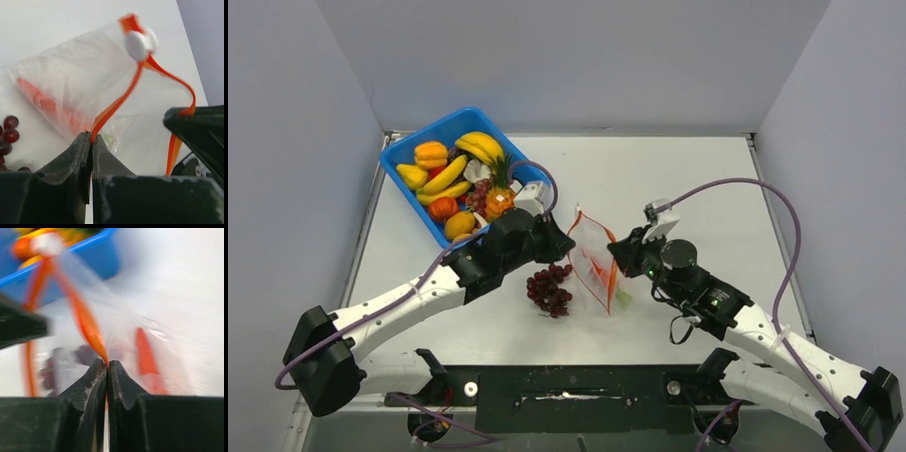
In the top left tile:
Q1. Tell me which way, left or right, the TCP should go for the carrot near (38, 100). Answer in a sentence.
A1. With the gripper as reference, the carrot near (38, 100) sits to the left.

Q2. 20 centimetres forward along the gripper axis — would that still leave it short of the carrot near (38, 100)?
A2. no

